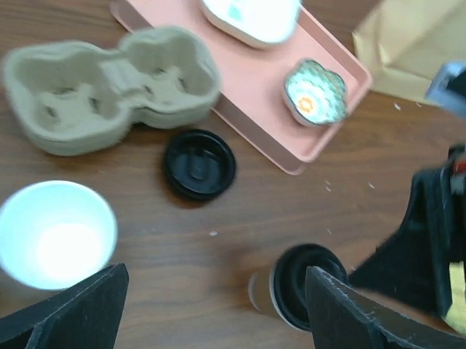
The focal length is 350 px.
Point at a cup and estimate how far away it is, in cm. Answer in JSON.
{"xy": [54, 233], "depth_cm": 27.2}
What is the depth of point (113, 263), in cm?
38.1
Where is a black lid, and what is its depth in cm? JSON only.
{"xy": [199, 163], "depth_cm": 42.6}
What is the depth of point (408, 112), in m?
0.62
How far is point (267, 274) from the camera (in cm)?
38.2
